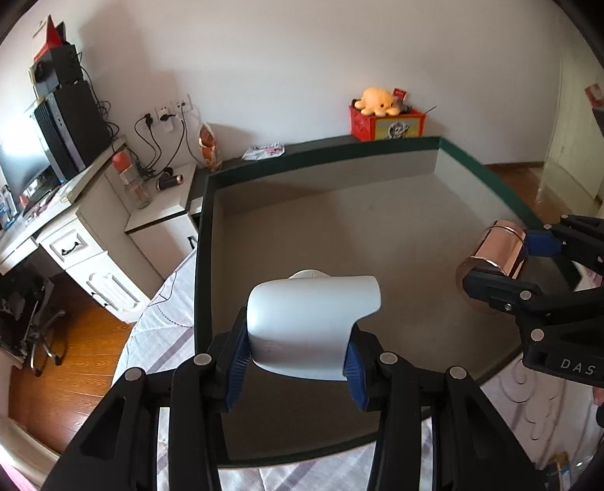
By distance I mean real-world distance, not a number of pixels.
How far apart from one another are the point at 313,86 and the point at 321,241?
1.04 m

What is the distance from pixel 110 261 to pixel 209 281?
81.8 centimetres

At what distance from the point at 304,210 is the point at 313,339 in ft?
0.57

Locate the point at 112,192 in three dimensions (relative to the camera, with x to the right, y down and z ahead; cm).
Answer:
(-74.8, -21.9, 71.6)

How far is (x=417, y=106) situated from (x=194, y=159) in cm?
125.0

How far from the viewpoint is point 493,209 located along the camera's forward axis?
192mm

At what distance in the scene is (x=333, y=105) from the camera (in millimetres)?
1028

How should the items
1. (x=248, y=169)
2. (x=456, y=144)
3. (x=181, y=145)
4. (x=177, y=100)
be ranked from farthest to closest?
(x=456, y=144)
(x=181, y=145)
(x=177, y=100)
(x=248, y=169)

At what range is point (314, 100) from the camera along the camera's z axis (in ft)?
3.26

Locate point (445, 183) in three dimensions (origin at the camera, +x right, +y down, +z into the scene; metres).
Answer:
(0.184, -0.081, 0.262)

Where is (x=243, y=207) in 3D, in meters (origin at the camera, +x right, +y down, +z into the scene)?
(-0.062, -0.040, 0.248)

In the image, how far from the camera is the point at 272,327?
0.09m

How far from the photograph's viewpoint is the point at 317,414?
0.12 metres

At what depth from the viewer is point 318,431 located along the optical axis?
0.11 metres

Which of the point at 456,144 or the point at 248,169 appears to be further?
the point at 456,144

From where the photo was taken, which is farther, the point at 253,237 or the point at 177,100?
the point at 177,100

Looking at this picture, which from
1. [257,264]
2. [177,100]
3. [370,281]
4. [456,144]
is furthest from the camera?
[456,144]

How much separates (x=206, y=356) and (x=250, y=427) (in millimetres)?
83

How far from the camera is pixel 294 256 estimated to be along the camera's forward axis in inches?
8.13

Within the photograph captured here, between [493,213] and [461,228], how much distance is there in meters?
0.04

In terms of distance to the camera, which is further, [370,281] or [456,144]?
[456,144]

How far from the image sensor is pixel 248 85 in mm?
874

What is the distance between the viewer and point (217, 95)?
866mm
